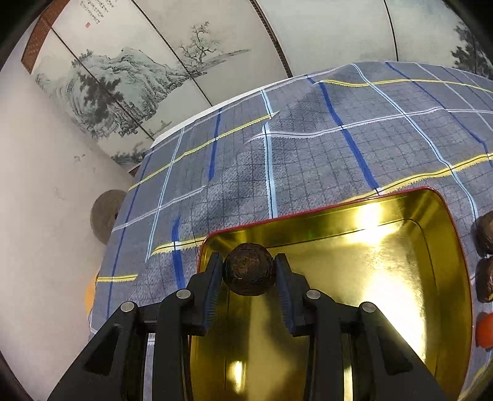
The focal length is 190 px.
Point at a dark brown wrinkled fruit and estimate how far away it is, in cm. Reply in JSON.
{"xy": [249, 272], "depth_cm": 10.5}
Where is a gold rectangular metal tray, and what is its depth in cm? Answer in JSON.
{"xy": [393, 251], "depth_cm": 11.3}
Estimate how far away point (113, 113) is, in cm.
88.2
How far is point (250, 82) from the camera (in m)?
0.694
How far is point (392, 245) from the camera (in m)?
0.115
